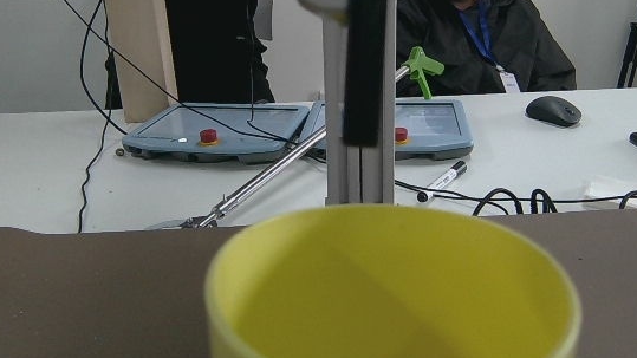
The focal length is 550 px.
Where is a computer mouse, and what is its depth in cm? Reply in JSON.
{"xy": [552, 109], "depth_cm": 107.8}
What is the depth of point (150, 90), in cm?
113.5
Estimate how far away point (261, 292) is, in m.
0.124
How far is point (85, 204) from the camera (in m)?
0.822
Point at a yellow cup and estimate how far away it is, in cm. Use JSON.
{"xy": [343, 298], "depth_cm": 13.7}
